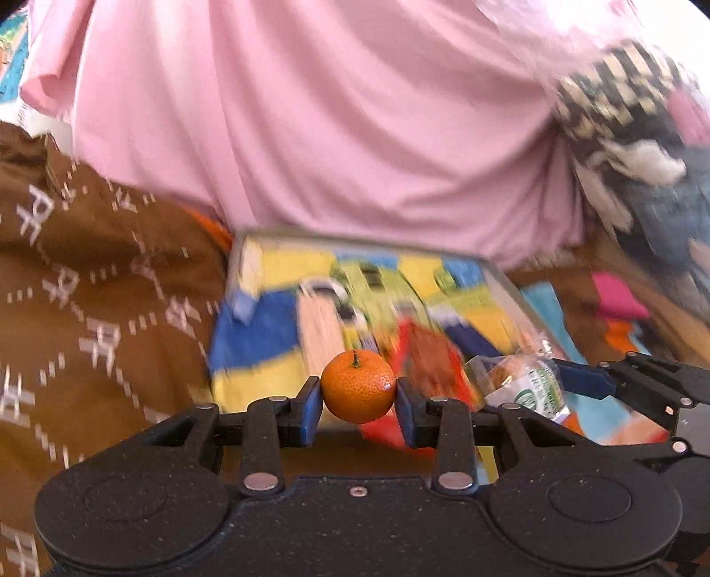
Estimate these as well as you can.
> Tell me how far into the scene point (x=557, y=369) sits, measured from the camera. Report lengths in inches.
6.5 inches from the camera.
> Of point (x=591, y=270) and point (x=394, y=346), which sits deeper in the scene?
I'd go with point (x=591, y=270).
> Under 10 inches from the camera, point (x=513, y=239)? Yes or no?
No
